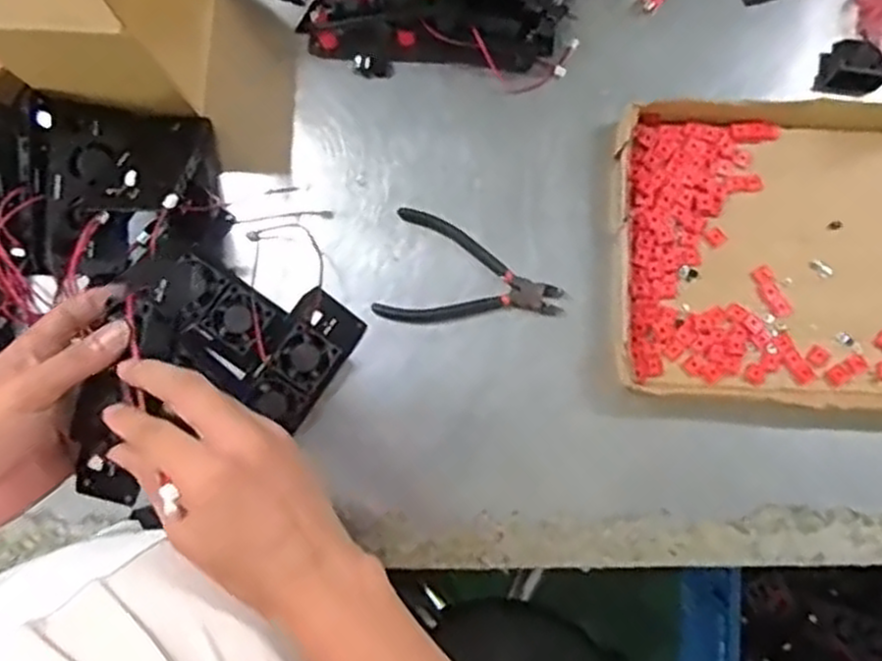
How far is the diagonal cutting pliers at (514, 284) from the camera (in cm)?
59.8
